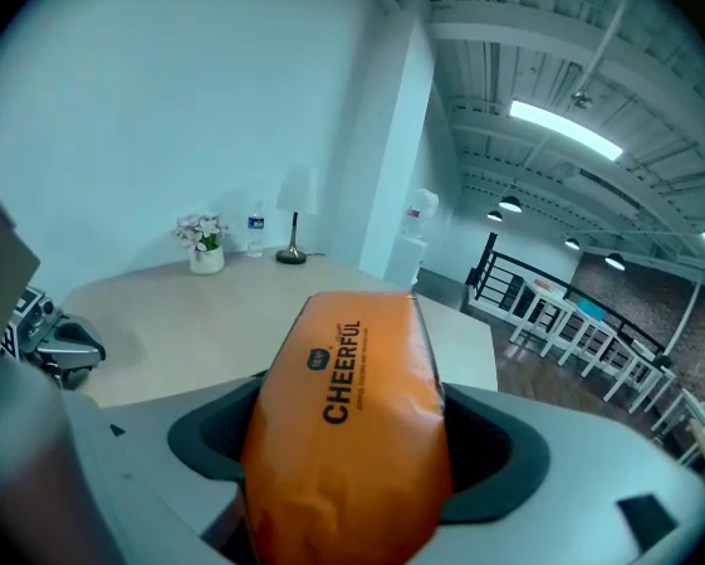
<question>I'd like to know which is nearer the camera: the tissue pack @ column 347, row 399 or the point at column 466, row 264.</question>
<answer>the tissue pack @ column 347, row 399</answer>
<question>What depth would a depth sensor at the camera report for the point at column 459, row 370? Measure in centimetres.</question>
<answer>36.3 centimetres</answer>
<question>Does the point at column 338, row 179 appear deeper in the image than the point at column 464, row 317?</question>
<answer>yep</answer>
